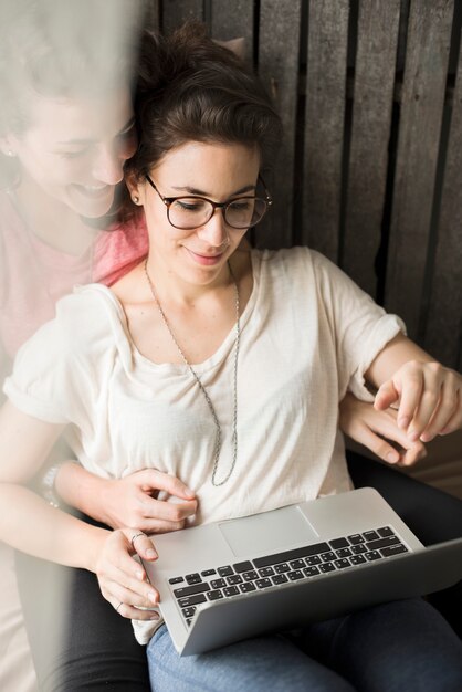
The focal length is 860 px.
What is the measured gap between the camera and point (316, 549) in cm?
113

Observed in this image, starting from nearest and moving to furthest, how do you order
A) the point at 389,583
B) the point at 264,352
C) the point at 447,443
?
the point at 389,583 < the point at 264,352 < the point at 447,443

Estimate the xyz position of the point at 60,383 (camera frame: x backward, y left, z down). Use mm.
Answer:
(-1156, 230, 50)

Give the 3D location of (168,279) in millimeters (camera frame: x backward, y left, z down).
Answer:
(-1238, 90, -96)

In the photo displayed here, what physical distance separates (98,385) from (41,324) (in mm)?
119

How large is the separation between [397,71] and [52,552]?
3.40 feet

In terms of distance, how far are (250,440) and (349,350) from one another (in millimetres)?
214

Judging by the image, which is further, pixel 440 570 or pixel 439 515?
pixel 439 515

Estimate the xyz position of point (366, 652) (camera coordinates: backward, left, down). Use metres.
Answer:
(-1.06, -0.17, 0.38)

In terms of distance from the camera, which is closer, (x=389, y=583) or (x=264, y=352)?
(x=389, y=583)

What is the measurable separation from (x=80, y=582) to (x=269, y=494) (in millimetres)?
282

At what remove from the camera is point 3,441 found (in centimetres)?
117

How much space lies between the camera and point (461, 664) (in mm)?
1025

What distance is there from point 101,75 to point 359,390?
1.95 ft

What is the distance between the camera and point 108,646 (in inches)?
43.0

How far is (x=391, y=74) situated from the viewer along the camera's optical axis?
1.54 m

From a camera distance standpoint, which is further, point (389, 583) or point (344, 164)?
point (344, 164)

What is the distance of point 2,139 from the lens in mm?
1029

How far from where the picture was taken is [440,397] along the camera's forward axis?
1138 mm

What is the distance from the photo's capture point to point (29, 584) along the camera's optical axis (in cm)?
116

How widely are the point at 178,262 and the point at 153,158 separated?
0.14 m

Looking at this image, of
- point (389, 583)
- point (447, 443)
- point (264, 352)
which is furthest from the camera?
point (447, 443)

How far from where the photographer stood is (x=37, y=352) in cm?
117
